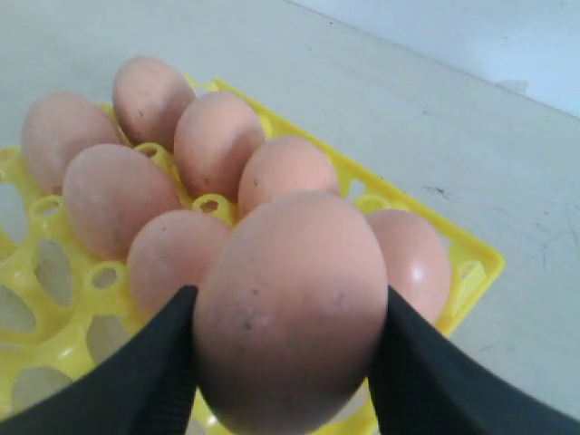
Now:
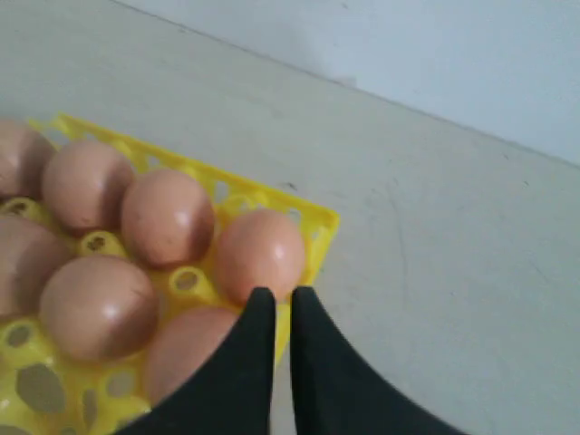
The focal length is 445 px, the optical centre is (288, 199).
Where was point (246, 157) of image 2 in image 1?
[385, 153]
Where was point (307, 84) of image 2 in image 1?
[466, 88]
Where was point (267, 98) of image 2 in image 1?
[417, 96]
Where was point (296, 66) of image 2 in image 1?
[455, 68]
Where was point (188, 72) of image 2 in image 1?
[332, 63]
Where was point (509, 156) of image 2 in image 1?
out of view
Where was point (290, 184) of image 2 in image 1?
[436, 189]
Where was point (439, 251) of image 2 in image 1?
out of view
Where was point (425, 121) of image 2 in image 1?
out of view
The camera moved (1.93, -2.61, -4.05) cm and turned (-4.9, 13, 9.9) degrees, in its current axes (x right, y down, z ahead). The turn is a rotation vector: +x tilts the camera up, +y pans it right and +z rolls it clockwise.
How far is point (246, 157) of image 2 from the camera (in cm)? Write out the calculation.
Same point in image 1: (385, 153)
Lens distortion: small
With the camera's turn undone = (385, 153) rotated by (4.9, -13, -9.9) degrees = (271, 108)
Parallax in y = 108 - 157 = -49 px
Pixels from centre = 108 - 199 = -91 px
Depth = (focal length * move down - pixels from centre * move ahead) / parallax = (445 * (-2.61) - (-91) * (-4.05)) / (-49) = (-1161.45 - 368.55) / (-49) = -1530 / (-49) = 31.2 cm
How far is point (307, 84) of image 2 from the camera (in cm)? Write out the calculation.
Same point in image 1: (466, 88)
Lens distortion: small
With the camera's turn undone = (466, 88) rotated by (4.9, -13, -9.9) degrees = (337, 34)
Parallax in y = 34 - 84 = -50 px
Pixels from centre = 34 - 199 = -165 px
Depth = (focal length * move down - pixels from centre * move ahead) / parallax = (445 * (-2.61) - (-165) * (-4.05)) / (-50) = (-1161.45 - 668.25) / (-50) = -1829.7 / (-50) = 36.6 cm
